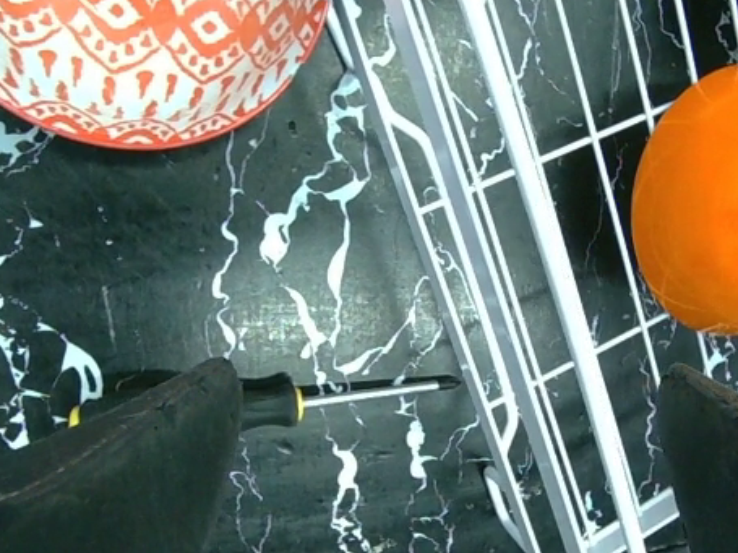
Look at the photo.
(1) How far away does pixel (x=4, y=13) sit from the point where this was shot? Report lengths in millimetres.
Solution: ~234 mm
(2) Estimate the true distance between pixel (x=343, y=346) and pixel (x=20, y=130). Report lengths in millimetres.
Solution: ~143 mm
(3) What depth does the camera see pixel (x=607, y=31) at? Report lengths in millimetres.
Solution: ~309 mm
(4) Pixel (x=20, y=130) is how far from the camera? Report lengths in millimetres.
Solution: ~261 mm
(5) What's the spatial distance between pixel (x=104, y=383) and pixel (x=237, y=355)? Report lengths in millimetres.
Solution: ~50 mm
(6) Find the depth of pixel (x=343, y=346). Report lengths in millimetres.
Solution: ~305 mm
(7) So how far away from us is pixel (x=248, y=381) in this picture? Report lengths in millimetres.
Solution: ~297 mm
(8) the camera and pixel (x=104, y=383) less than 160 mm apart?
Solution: No
